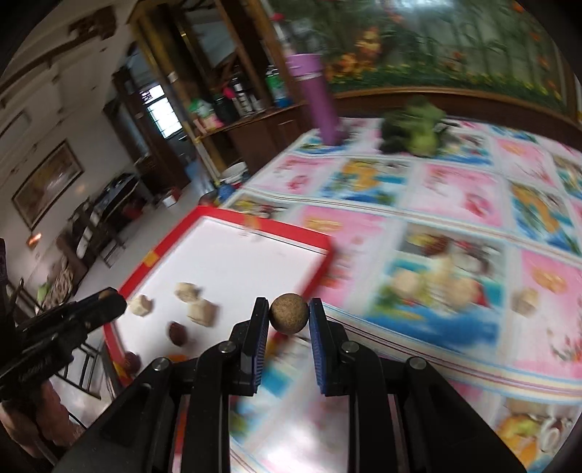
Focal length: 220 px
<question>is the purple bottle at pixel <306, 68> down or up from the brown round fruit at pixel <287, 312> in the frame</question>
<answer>Up</answer>
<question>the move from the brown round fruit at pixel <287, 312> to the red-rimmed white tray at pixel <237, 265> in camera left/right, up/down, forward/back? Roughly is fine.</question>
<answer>Left by 0.06 m, then up by 0.01 m, then forward by 0.15 m</answer>
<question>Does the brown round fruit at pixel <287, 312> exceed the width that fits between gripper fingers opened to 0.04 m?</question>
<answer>Nope</answer>
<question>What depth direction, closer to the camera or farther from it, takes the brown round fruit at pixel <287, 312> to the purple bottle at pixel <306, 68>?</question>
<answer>Farther</answer>
